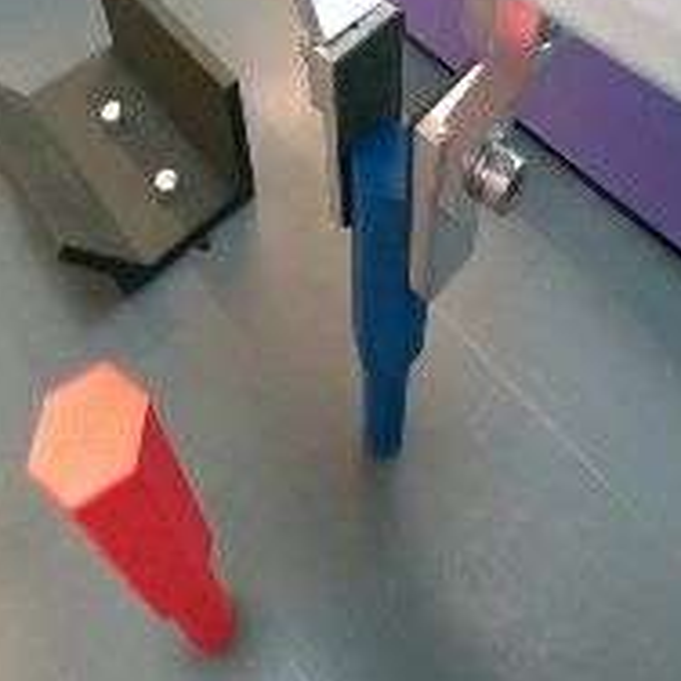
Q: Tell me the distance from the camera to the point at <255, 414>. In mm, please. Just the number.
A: 221
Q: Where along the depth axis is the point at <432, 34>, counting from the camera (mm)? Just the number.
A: 302
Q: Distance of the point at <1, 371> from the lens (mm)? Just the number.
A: 234
